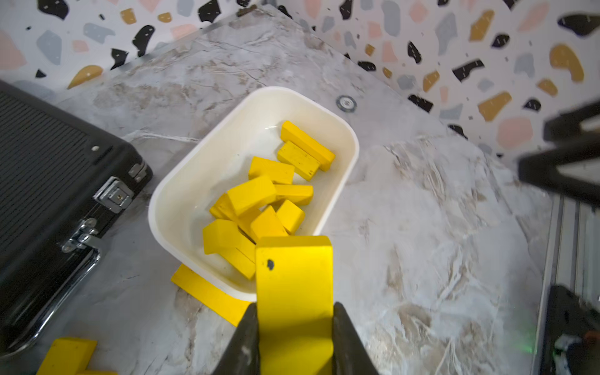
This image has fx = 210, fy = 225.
**Farther one, pixel (85, 148) or pixel (468, 190)? Answer in a sentence.**
Pixel (468, 190) is farther.

**Length of the straight line joining pixel (62, 306) and pixel (166, 116) (m)? Roughly is fine. Tell me briefly.**
Estimated: 0.25 meters.

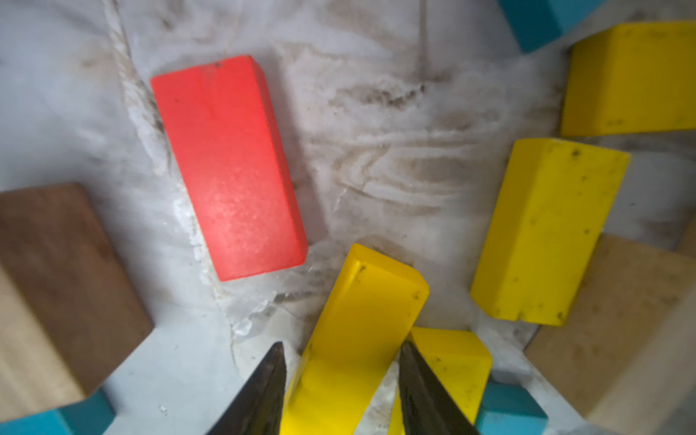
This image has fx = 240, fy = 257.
**Farther one, pixel (191, 123) or pixel (445, 374)? Answer in a sentence.**
Pixel (445, 374) is farther.

**Length of the straight line joining pixel (191, 123) and pixel (445, 374) (m)? Roughly is fine. Tell me briefly.**
Estimated: 0.12 meters.

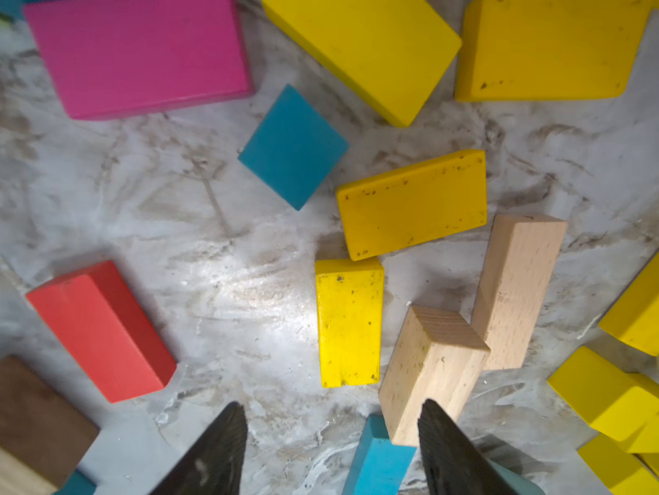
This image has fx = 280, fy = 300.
**Farther one, pixel (467, 140) or pixel (576, 421)? Answer in a sentence.**
Pixel (576, 421) is farther.

**Length of the straight line joining pixel (608, 254) and pixel (502, 315) (m)? Roughly is fine. Tell me briefly.**
Estimated: 0.07 meters.

